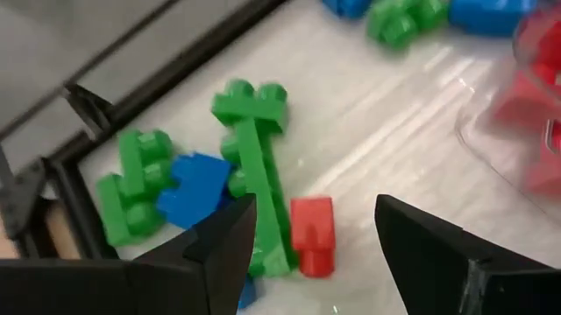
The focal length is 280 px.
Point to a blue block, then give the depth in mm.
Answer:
(197,189), 231 mm

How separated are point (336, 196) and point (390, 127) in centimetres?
7.8

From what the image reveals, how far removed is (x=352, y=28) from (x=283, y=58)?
75 millimetres

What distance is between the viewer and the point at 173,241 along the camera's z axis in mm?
70

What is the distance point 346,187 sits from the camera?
242 mm

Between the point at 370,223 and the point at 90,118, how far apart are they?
0.920ft

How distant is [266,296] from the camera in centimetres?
23.1

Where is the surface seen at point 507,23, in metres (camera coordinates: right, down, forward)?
(0.186, -0.114, 0.233)

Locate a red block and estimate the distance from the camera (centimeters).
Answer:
(312, 235), 20.3 centimeters

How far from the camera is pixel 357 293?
21.8 cm

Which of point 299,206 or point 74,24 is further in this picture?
point 74,24

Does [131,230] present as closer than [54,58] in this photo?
Yes

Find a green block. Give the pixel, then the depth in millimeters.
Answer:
(131, 183), 241 millimeters

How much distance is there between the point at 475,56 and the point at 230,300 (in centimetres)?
28.7

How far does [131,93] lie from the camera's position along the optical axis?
0.970 feet

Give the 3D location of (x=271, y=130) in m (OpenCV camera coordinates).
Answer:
(-0.010, -0.027, 0.254)

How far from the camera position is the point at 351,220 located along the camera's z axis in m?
0.23

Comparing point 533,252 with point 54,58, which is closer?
point 533,252

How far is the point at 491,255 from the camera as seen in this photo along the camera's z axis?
60mm

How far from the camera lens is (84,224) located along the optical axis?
0.26 meters
